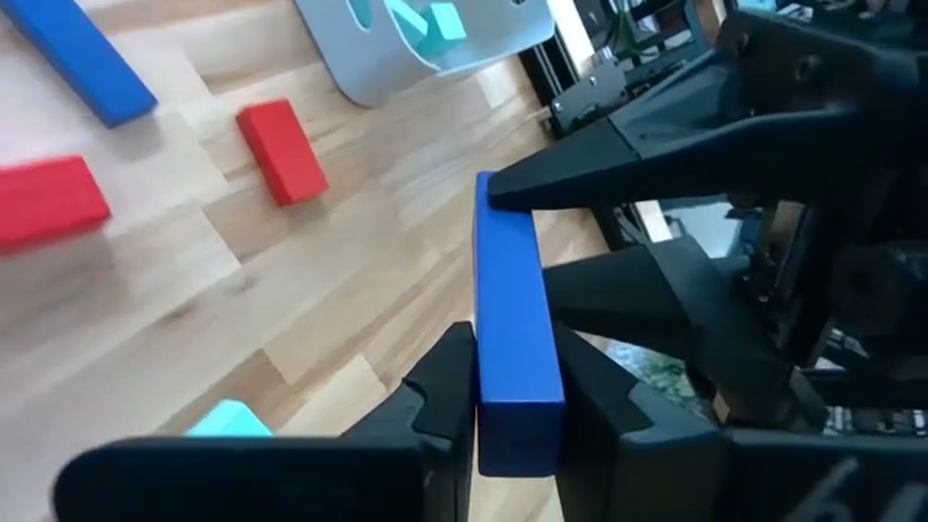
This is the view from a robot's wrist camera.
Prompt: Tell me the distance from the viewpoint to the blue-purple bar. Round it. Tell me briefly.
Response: Maybe 10 cm.

